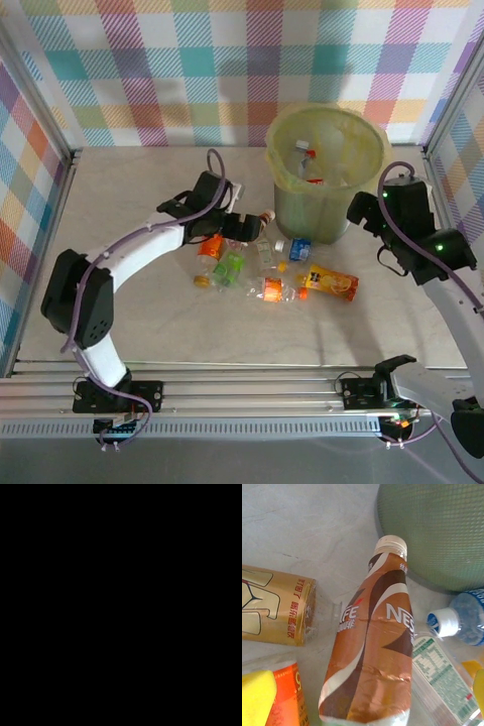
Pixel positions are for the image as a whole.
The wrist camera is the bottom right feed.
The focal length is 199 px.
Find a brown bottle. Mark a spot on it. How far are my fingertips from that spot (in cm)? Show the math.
Where the fingertips would meet: pixel (374, 680), depth ≈ 9.3 cm
Brown bottle: pixel (370, 655), depth ≈ 11.8 cm
Ahead = object depth - fingertip depth = 11.8 - 9.3 = 2.5 cm
Right of the fingertips ≈ -0.2 cm
Down from the fingertips ≈ -0.5 cm
Straight-line distance = sqrt(ahead^2 + right^2 + down^2) = sqrt(2.5^2 + (-0.2)^2 + (-0.5)^2) = 2.6 cm
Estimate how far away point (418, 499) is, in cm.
16.3
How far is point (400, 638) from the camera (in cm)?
12.8
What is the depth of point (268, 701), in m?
0.087
